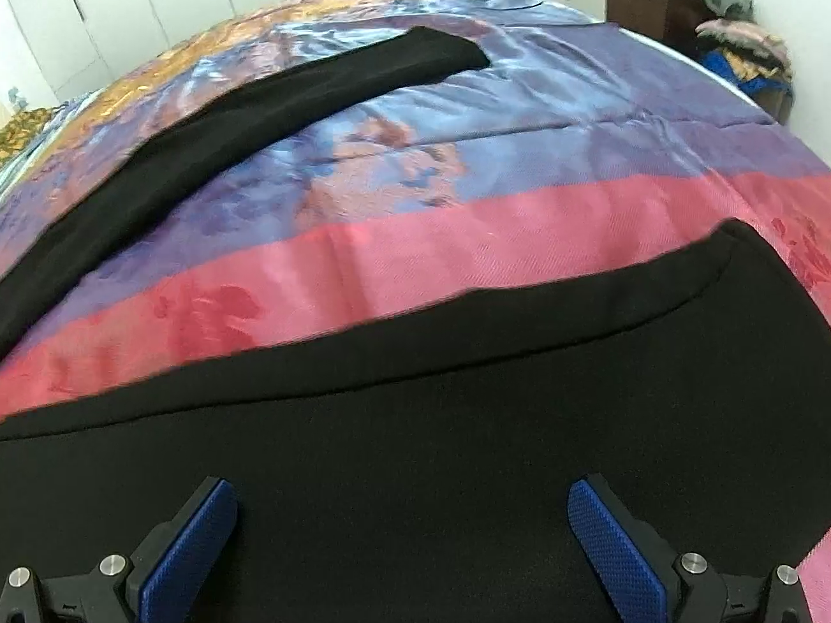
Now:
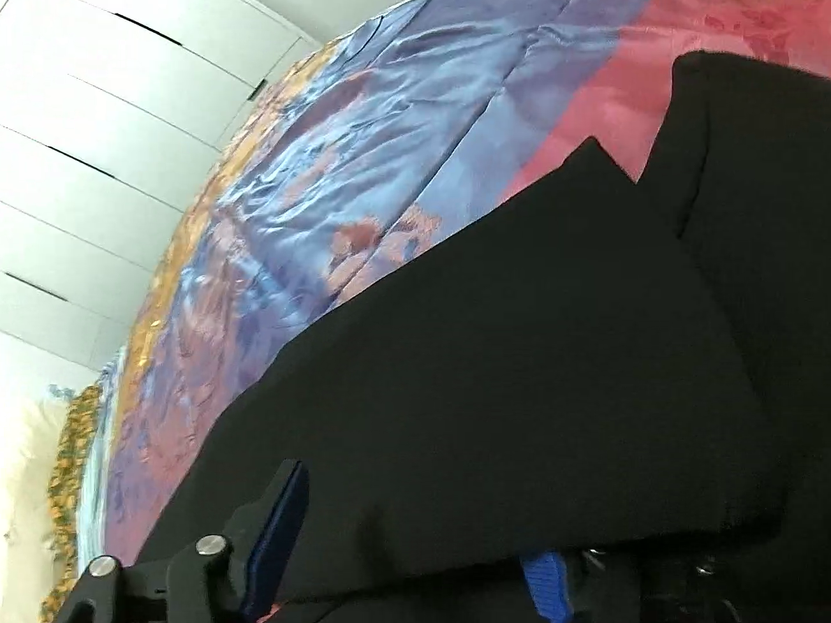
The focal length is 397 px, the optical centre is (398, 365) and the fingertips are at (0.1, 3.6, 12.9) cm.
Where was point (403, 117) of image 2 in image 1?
[495, 82]
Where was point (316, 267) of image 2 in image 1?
[332, 130]
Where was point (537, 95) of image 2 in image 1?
[608, 151]
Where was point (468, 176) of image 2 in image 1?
[511, 159]
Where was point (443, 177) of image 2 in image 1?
[491, 144]
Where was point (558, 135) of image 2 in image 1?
[603, 186]
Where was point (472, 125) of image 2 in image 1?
[543, 129]
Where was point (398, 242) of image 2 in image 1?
[420, 161]
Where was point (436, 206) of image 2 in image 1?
[471, 159]
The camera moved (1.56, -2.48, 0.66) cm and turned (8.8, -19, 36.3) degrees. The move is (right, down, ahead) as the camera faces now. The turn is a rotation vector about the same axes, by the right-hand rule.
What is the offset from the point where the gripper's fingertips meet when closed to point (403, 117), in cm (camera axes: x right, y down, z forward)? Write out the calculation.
In image 1: (495, 82)
Lens distortion: too large to triangulate
Depth ≈ 25.3 cm
Right of the camera ≈ 0.3 cm
Down from the camera ≈ -18.5 cm
Offset = (right, down, depth) - fingertips = (0.3, -18.5, 25.3) - (0.1, 3.6, 12.9) = (0.2, -22.1, 12.4) cm
If I closed now, would that point be between the fingertips? no
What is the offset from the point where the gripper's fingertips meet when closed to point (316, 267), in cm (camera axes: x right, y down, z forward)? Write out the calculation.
In image 1: (332, 130)
Lens distortion: too large to triangulate
Depth ≈ 26.9 cm
Right of the camera ≈ -5.8 cm
Down from the camera ≈ -6.9 cm
Offset = (right, down, depth) - fingertips = (-5.8, -6.9, 26.9) - (0.1, 3.6, 12.9) = (-5.9, -10.5, 14.0) cm
If I closed now, would that point be between the fingertips? no
